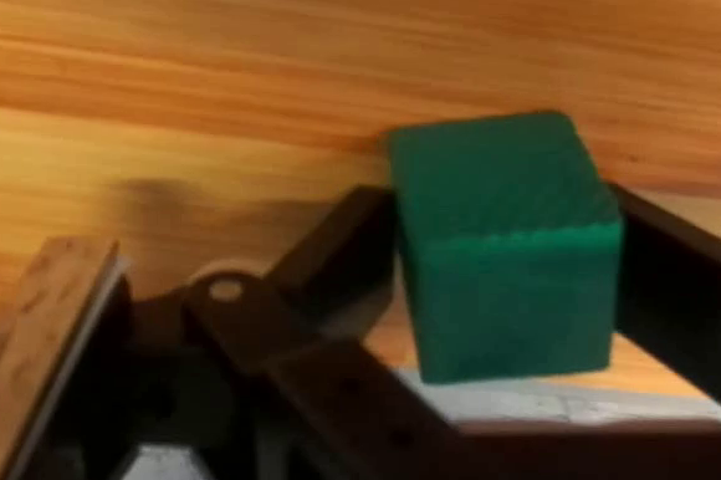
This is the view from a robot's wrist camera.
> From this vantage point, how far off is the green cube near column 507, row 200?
13.8 cm
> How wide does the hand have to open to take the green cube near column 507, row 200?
3.2 cm
